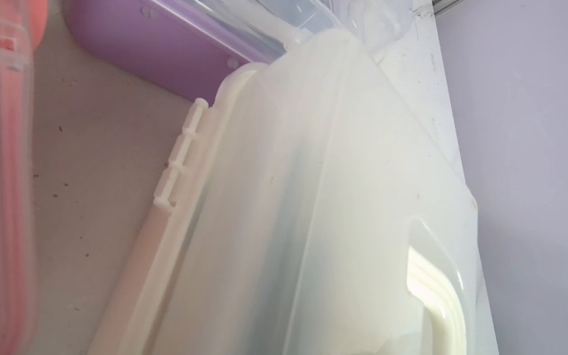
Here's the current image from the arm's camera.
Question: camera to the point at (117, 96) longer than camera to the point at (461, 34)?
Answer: no

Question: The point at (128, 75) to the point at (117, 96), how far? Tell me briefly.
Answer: About 16 millimetres.

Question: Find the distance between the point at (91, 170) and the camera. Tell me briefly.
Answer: 159 millimetres or so.

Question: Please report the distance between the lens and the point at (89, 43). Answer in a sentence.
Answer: Its depth is about 165 millimetres.

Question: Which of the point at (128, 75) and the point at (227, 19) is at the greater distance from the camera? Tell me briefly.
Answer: Farther: the point at (128, 75)

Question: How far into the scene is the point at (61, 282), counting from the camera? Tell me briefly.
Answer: Around 137 millimetres.

